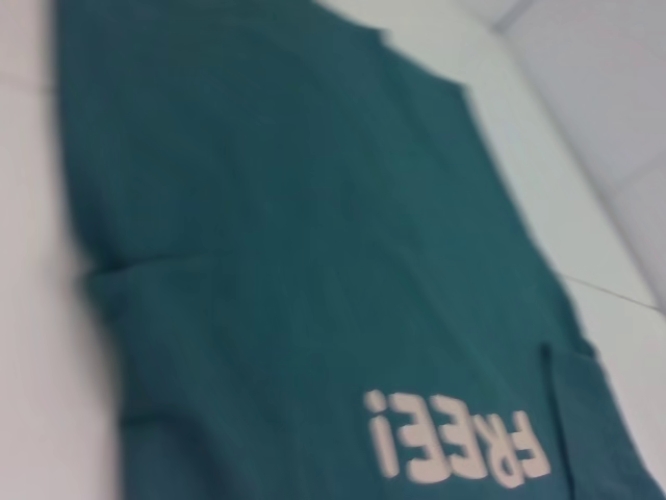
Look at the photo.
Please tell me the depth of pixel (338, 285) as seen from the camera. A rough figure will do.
42 centimeters.
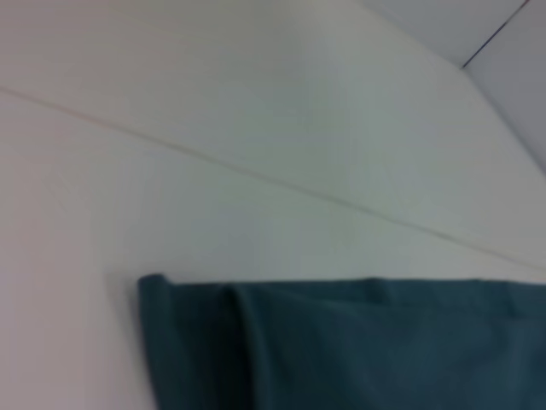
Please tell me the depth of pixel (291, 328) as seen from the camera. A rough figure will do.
29 centimeters.
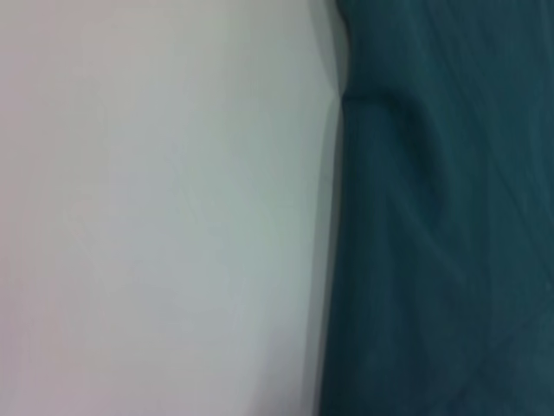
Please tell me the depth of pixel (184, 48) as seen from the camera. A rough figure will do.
20 centimeters.
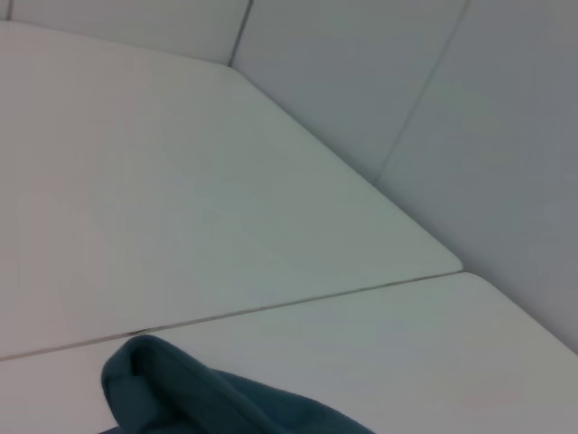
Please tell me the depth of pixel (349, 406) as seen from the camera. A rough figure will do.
41 centimeters.
